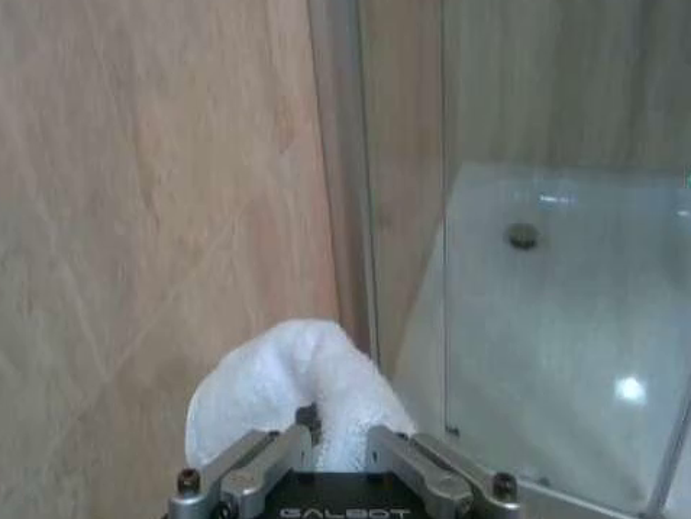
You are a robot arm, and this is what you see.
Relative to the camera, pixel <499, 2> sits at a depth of 45cm.
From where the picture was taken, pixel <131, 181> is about 29cm away.
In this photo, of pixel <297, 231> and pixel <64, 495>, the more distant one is pixel <297, 231>.
